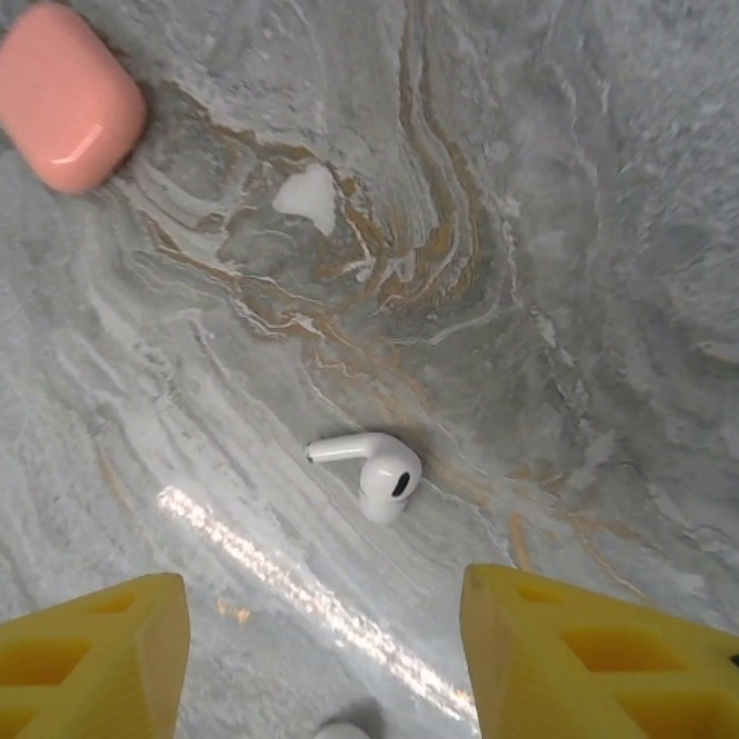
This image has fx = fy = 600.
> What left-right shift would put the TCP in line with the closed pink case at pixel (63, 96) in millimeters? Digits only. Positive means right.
-80
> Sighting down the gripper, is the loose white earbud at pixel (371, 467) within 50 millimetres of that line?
Yes
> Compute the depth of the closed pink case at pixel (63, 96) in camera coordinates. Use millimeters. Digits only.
186
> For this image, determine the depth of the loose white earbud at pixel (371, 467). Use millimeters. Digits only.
155
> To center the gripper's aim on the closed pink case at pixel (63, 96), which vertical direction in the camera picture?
up
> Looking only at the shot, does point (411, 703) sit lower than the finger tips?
Yes
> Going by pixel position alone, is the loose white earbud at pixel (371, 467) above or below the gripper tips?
Above
